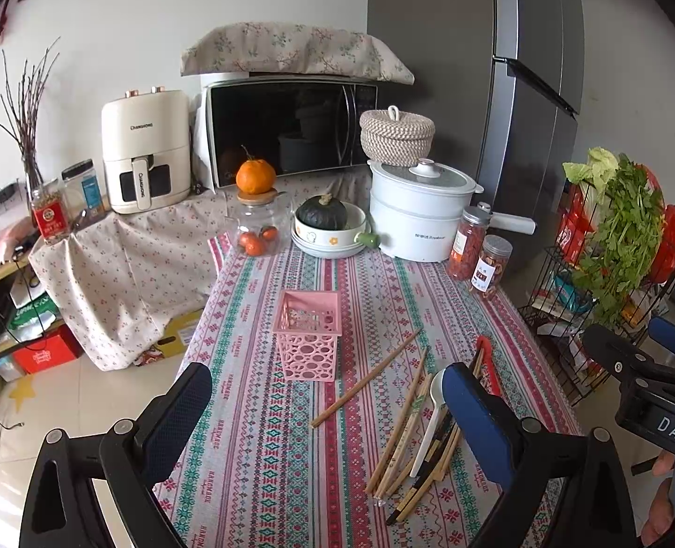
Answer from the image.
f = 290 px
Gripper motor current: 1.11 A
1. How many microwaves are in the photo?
One
2. What's the spatial distance between the air fryer at 146,148 and the spot at pixel 229,54? I need it in inches.
Looks like 11.1 inches.
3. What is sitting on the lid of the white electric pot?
A woven lidded basket
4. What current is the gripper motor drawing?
The gripper motor is drawing 1.11 A.
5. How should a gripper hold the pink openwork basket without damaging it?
Gently, by its rim or sides
6. Based on this photo, what's the distance between the microwave at 291,127 and the spot at pixel 371,345? I need it in inches.
approx 21.3 inches
